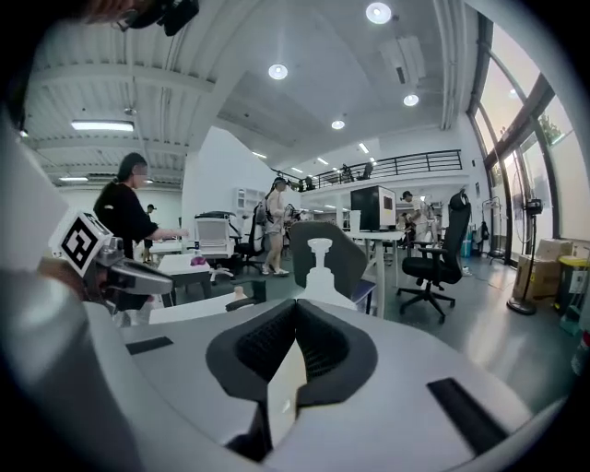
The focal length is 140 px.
Q1. What depth does the camera see the spot at (339, 106) at? Answer in feet.
A1. ~13.9ft

Q2. Let me check the distance from the spot at (418, 261) to the spot at (264, 185). Answer in feet.
A2. ~14.5ft

Q3. I need to know: is the spot at (182, 261) nearer the camera than the spot at (241, 263) is? Answer yes or no.
A3. Yes

Q4. Camera-wise, the spot at (311, 115) or the spot at (269, 261), which is closer?
A4. The spot at (269, 261)

Q5. Which one is more in the foreground, the spot at (264, 185) or the spot at (418, 261)?
A5. The spot at (418, 261)

Q6. Roughly how far is the spot at (311, 115) from the spot at (339, 106) in the actual scene? Answer in feet.
A6. ~4.2ft

Q7. What's the length of the vector from the spot at (241, 263) to the spot at (182, 261)? Answer in feet.
A7. ~5.0ft

